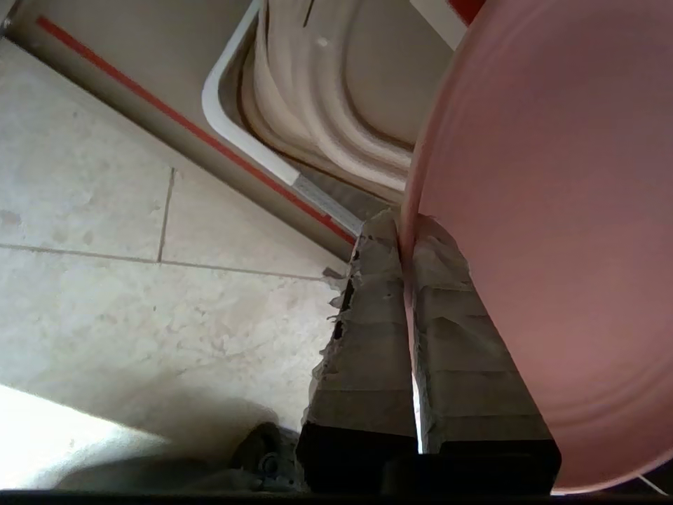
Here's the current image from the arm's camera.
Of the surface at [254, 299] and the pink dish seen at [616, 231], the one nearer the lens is the pink dish seen at [616, 231].
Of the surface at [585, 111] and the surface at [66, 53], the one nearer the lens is the surface at [585, 111].
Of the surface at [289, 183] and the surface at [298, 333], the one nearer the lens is the surface at [289, 183].
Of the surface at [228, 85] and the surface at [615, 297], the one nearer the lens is the surface at [615, 297].
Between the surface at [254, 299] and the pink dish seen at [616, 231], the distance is 52 centimeters.
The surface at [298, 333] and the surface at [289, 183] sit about 38 centimeters from each other.
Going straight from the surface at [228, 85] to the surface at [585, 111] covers 22 centimeters.
